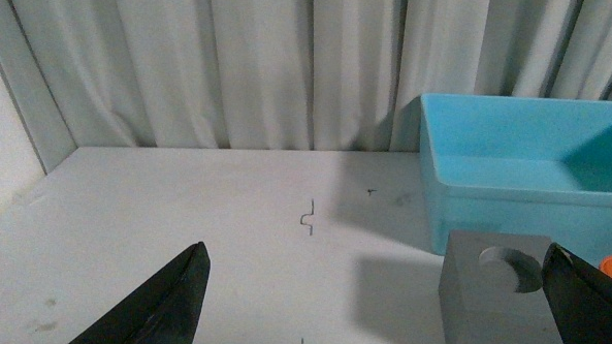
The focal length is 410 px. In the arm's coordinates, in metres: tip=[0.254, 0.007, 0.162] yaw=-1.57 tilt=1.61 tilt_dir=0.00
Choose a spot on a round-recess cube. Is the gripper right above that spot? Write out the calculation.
Round-recess cube: at (503, 319)
Where the gripper would land: below the picture
Gap right in the picture ≈ 0.124 m
Gap up in the picture ≈ 0.133 m
Picture right, in the arm's axes = (cos(yaw), sin(yaw)) = (cos(-1.57), sin(-1.57)) = (0.001, -1.000)
Picture up, in the arm's axes = (-sin(yaw), cos(yaw)) = (1.000, 0.001)
Move = gap right × picture right + gap up × picture up = 0.124 × (0.001, -1.000) + 0.133 × (1.000, 0.001) = (0.133, -0.124) m
Target = tip + move = (0.254, 0.007) + (0.133, -0.124) = (0.387, -0.117) m
Distance to move = √(0.133² + (-0.124)²) = 0.182 m
Lined up (within 0.02 m)? 0.182 ≥ 0.02, so no
